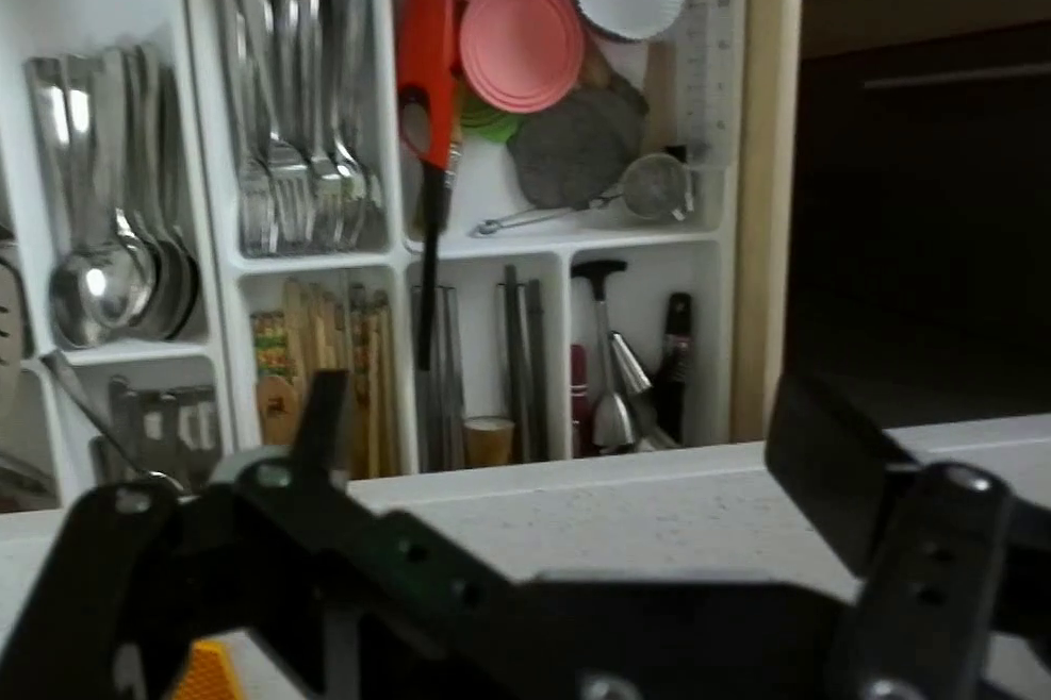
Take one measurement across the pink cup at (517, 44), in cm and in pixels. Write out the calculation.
Actual size ≈ 9.0 cm
Edges: (459, 38), (583, 51)
Apparent size = √((583 - 459)² + (51 - 38)²) = 125 px
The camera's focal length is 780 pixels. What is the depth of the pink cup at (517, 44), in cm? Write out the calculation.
Distance = focal length × actual size / apparent size = 780 × 9.0 / 125 = 56.2 cm
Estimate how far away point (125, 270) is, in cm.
54.7
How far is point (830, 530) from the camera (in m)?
0.137
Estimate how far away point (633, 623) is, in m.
0.088
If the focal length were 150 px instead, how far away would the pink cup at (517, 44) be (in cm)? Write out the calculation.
Distance = focal length × actual size / apparent size = 150 × 9.0 / 125 = 10.8 cm
